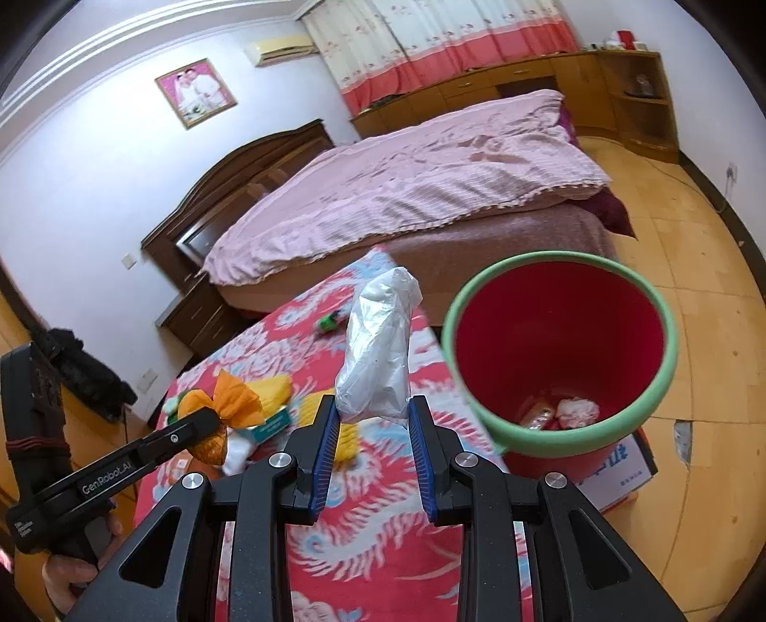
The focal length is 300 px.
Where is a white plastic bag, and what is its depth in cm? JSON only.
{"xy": [373, 379], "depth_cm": 12.3}
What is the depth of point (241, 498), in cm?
5.9
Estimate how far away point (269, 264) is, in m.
1.14
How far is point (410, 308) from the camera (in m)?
0.13
